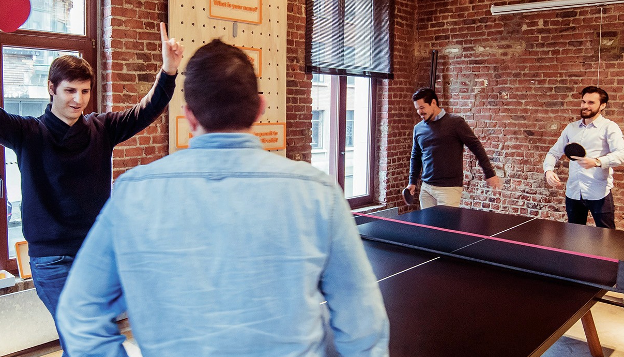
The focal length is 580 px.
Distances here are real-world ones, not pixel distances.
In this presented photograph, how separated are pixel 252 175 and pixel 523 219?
3.16 meters

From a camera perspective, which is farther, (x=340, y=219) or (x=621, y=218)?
(x=621, y=218)

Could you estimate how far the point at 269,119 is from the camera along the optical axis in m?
4.63

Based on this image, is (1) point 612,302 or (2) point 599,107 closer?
(1) point 612,302

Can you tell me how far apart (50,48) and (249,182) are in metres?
2.95

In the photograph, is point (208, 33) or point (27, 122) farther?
point (208, 33)

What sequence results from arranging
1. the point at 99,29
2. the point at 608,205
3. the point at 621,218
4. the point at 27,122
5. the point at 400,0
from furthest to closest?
the point at 400,0 > the point at 621,218 > the point at 608,205 > the point at 99,29 > the point at 27,122

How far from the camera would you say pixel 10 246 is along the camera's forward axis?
3535mm

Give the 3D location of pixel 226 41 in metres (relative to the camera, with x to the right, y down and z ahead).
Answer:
(-0.62, -0.99, 4.17)

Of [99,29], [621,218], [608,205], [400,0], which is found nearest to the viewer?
[99,29]

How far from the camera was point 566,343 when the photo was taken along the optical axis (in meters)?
3.74

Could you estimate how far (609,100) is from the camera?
5.13 m

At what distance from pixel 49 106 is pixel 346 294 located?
5.75 ft

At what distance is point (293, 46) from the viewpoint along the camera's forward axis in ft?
16.2

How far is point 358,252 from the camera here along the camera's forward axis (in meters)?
1.16

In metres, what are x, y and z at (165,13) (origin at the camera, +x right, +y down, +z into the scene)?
(-0.99, -1.11, 3.88)

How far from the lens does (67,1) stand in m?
3.60

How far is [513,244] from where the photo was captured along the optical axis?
3.00m

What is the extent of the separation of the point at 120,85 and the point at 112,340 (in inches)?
108

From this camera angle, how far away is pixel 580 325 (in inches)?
161

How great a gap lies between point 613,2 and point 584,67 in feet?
1.95

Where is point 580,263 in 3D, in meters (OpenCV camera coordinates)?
(1.25, 0.39, 2.68)

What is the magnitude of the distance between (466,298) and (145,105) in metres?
1.56
